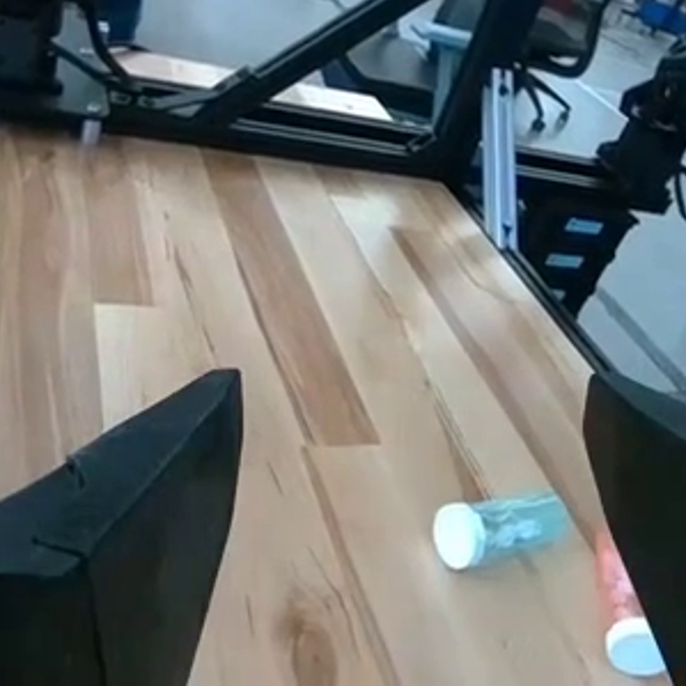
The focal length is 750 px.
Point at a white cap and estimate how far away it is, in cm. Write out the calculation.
Location: (460, 535)
Opposite edges: (460, 503), (460, 570)
Apparent size = 570 - 503 = 67 px
Real size ≈ 2.8 cm
Depth = focal length · real size / apparent size = 750 · 2.8 / 67 = 31.3 cm
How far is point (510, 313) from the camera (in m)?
0.533
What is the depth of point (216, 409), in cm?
9.0
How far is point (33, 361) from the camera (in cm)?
34.9
